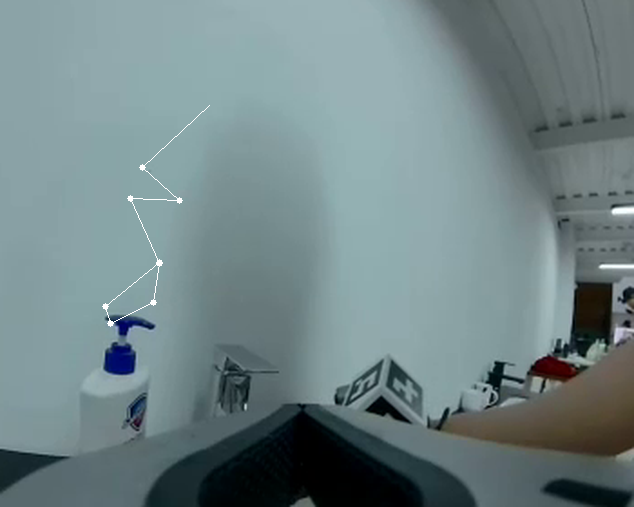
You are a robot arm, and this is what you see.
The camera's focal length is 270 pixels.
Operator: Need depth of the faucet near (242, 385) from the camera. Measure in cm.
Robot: About 29 centimeters
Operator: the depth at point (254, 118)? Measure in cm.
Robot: About 41 centimeters
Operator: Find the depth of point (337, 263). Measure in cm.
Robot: About 51 centimeters
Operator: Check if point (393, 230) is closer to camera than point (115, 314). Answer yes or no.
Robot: No
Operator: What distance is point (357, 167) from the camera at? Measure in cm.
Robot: About 55 centimeters
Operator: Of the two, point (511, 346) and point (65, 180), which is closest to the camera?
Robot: Point (65, 180)
